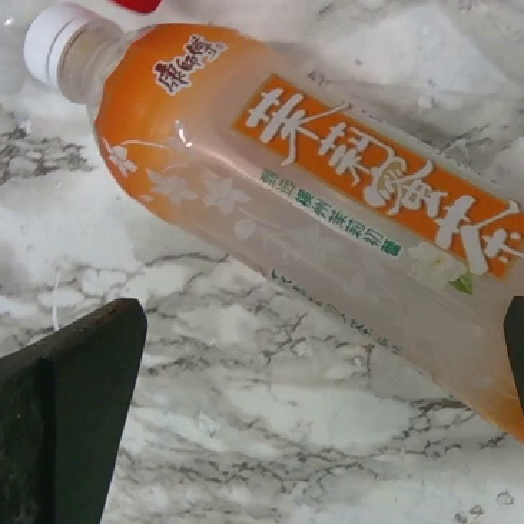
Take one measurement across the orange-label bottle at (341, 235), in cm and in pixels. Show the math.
Physical size ≈ 5.1 cm
Edges: (309, 295), (399, 130)
Apparent size = √((399 - 309)² + (295 - 130)²) = 188 px
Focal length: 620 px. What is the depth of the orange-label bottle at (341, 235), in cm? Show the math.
Depth = focal length × physical size / apparent size = 620 × 5.1 / 188 = 16.8 cm
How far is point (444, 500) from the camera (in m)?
0.232
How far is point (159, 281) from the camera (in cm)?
25.5
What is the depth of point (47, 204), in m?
0.267
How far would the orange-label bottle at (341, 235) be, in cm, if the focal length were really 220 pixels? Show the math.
Depth = focal length × physical size / apparent size = 220 × 5.1 / 188 = 6.0 cm
